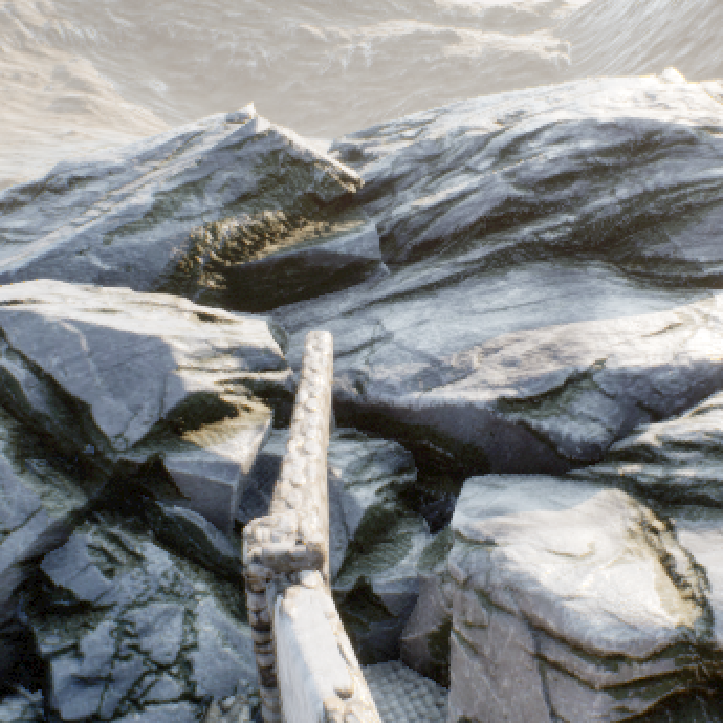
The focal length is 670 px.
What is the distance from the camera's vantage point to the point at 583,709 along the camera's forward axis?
21.4ft

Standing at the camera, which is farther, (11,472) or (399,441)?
(399,441)

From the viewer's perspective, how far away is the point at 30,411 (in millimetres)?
9590

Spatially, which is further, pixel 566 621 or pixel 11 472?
pixel 11 472

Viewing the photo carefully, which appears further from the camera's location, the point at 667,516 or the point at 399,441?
the point at 399,441

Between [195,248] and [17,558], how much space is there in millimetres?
7038

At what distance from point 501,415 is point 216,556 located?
4.16m

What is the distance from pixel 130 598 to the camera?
870 cm

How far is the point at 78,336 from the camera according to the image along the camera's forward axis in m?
9.98

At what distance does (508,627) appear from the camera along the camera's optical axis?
7.44 m

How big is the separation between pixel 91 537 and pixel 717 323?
969 cm

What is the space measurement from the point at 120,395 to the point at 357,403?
355 centimetres

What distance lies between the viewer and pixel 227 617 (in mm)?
8817

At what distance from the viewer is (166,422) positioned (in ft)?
31.3

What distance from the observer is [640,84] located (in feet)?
57.3

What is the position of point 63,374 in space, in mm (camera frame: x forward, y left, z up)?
(9692, 3845, -56)

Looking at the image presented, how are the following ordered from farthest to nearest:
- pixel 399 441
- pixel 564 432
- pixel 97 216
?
1. pixel 97 216
2. pixel 399 441
3. pixel 564 432

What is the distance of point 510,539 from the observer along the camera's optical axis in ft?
26.7

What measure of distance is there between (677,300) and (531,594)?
714 centimetres

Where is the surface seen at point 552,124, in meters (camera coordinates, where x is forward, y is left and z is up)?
(16.15, -4.95, 6.14)

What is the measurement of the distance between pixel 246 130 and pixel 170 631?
10.8 m

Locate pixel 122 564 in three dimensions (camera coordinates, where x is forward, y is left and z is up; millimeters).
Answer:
(8864, 2696, -2263)

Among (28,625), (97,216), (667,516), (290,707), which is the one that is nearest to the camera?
(290,707)
